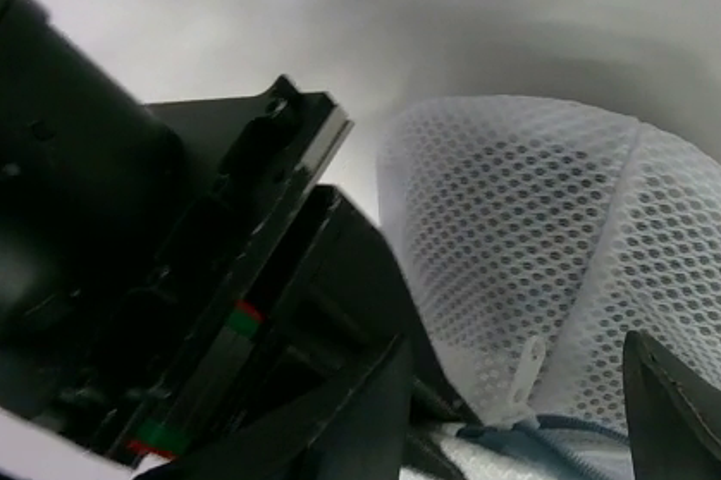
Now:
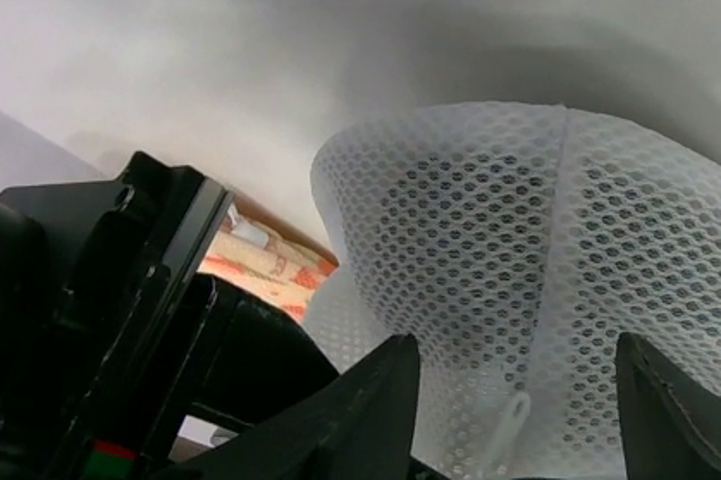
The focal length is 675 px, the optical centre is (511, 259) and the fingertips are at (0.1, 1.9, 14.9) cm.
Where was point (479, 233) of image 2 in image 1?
[540, 213]
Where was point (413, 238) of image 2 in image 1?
[478, 207]
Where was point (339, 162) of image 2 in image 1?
[420, 128]
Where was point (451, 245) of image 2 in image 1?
[513, 219]
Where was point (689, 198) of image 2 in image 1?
out of view
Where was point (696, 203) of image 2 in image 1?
out of view
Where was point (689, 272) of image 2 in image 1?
[717, 285]
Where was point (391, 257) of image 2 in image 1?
[452, 220]
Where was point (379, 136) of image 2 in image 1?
[465, 112]
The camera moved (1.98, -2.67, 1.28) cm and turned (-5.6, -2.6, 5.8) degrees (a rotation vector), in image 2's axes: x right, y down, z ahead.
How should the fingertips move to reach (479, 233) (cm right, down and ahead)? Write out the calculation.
In image 1: (540, 213)
Lens distortion: small
Without the rotation = (540, 213) rotated by (5.6, 2.6, -5.8) degrees = (563, 142)
Disparity in y = 142 - 233 = -91 px
Pixels from centre = 142 - 259 = -117 px
Depth = (focal length * move down - pixels from centre * move ahead) / disparity = (675 * (-2.67) - (-117) * 1.28) / (-91) = (-1802.25 - (-149.76)) / (-91) = -1652.49 / (-91) = 18.2 cm
Right of the camera = (x - centre x) * depth / focal length = (479 - 511) * 18.2 / 675 = -0.9 cm
Down from the camera = (y - centre y) * depth / focal length = (233 - 259) * 18.2 / 675 = -0.7 cm
Offset = (right, down, depth) - fingertips = (-0.9, -0.7, 18.2) - (0.1, 1.9, 14.9) = (-1.0, -2.6, 3.3) cm
Would the fingertips close on that exact spot? no
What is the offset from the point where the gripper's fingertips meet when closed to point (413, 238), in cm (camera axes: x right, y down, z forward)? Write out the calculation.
In image 1: (478, 207)
Lens distortion: small
Without the rotation = (478, 207) rotated by (5.6, 2.6, -5.8) degrees = (500, 142)
Disparity in y = 142 - 238 = -96 px
Pixels from centre = 142 - 259 = -117 px
Depth = (focal length * move down - pixels from centre * move ahead) / disparity = (675 * (-2.67) - (-117) * 1.28) / (-96) = (-1802.25 - (-149.76)) / (-96) = -1652.49 / (-96) = 17.2 cm
Right of the camera = (x - centre x) * depth / focal length = (413 - 511) * 17.2 / 675 = -2.5 cm
Down from the camera = (y - centre y) * depth / focal length = (238 - 259) * 17.2 / 675 = -0.5 cm
Offset = (right, down, depth) - fingertips = (-2.5, -0.5, 17.2) - (0.1, 1.9, 14.9) = (-2.6, -2.4, 2.3) cm
Would the fingertips close on that exact spot? no
